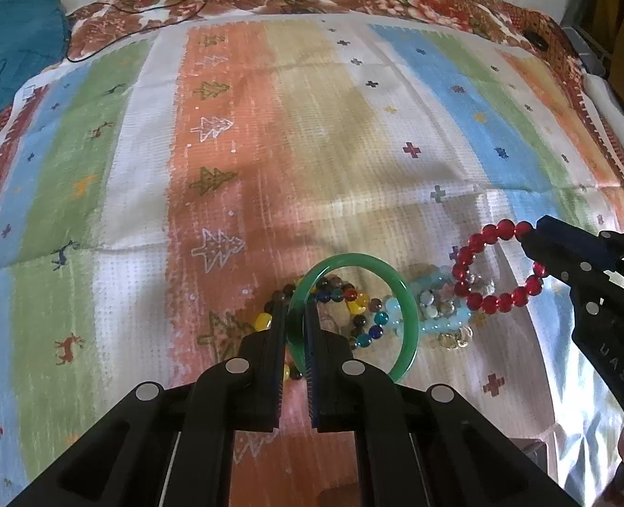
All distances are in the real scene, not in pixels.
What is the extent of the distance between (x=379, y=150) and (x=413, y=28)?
16.02 inches

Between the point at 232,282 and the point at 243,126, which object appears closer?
the point at 232,282

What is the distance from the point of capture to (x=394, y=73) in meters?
0.318

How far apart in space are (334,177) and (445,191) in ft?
0.342

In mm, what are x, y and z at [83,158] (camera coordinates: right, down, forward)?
(-245, -101, 227)

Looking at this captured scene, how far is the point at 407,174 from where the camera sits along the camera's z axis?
245 mm

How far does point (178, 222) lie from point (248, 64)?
0.766 feet

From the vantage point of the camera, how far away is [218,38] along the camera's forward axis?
0.328 m

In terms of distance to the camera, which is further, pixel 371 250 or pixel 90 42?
pixel 90 42

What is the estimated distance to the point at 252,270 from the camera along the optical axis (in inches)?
8.06

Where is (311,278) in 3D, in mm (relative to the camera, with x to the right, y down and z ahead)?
(0, 12, 135)

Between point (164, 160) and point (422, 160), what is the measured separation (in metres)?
0.245

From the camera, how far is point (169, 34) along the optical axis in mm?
332

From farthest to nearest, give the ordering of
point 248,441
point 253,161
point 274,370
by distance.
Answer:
point 253,161
point 248,441
point 274,370

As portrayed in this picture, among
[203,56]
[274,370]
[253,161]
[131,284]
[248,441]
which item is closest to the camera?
[274,370]

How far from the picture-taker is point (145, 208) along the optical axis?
21.2 cm

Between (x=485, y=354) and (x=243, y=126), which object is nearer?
(x=485, y=354)

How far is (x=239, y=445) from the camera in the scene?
0.495 feet

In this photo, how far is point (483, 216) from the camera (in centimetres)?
23.3

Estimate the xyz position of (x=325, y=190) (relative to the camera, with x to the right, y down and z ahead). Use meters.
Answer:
(0.011, -0.052, 0.233)

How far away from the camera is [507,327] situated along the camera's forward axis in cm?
19.7

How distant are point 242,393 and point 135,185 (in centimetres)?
22.6

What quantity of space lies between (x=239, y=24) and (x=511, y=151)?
1.487 feet
